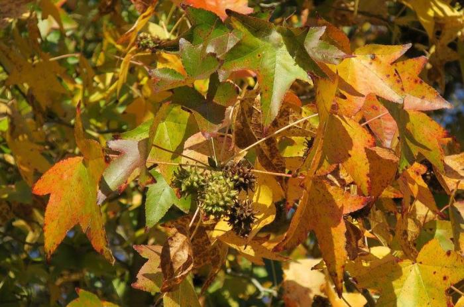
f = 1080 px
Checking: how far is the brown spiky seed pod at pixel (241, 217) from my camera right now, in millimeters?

It's 769 millimeters away.

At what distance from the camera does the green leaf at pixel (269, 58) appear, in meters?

It's about 0.735 meters away.

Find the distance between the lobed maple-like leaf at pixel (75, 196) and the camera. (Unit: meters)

Approximately 0.801 meters.

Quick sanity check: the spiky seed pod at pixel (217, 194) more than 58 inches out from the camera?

no

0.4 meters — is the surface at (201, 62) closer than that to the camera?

no

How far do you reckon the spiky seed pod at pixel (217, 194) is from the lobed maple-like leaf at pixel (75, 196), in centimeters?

It's about 12.2 centimeters.

